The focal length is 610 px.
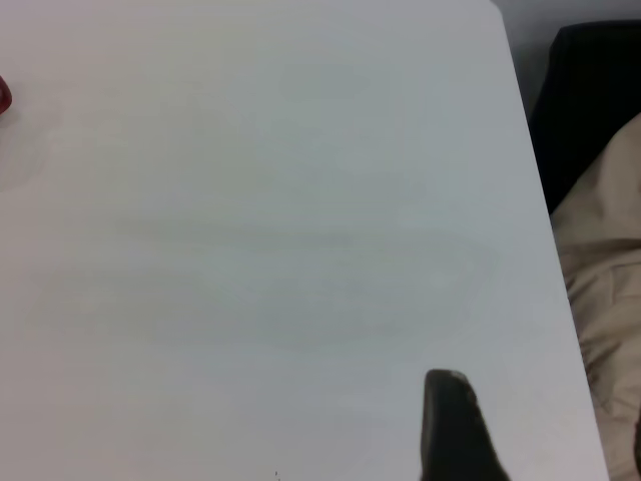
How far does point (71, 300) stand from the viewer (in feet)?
1.606

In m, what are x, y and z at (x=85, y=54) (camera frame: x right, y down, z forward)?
(-0.231, -0.192, 0.619)

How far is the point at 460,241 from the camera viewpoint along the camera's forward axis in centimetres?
55.1

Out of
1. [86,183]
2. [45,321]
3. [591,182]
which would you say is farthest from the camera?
[591,182]

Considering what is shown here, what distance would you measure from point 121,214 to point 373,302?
0.755 ft

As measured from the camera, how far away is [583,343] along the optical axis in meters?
0.632

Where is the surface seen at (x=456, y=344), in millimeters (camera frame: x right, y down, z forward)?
(116, 81, 501)

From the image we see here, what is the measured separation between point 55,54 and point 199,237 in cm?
25.9

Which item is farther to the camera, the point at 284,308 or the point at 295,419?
the point at 284,308

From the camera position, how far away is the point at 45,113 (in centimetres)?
57.8

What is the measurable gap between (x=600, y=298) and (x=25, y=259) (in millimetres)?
557

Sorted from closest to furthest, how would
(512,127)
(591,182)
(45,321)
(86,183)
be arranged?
(45,321), (86,183), (512,127), (591,182)

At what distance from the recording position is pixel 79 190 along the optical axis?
540 millimetres

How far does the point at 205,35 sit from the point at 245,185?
196 mm

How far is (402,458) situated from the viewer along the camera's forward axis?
452 mm

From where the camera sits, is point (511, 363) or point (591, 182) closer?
point (511, 363)

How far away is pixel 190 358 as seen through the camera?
0.475 meters

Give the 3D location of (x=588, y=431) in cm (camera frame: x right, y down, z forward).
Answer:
(21.1, 14.4, 47.5)

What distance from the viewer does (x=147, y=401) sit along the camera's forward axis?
1.496ft

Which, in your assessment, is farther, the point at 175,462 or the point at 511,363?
the point at 511,363

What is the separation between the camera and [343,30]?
26.39 inches

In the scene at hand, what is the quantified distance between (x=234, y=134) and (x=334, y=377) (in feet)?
0.833

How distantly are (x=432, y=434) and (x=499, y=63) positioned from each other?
0.635m
